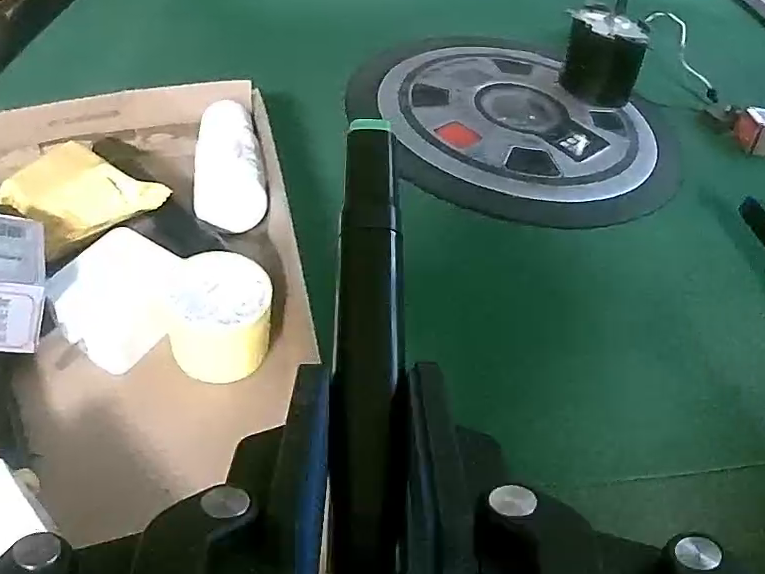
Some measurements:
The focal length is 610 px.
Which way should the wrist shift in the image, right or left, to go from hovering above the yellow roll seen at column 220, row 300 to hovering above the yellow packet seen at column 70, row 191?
left
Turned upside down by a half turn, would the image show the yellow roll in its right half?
yes
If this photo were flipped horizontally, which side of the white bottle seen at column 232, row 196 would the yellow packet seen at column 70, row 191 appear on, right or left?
right
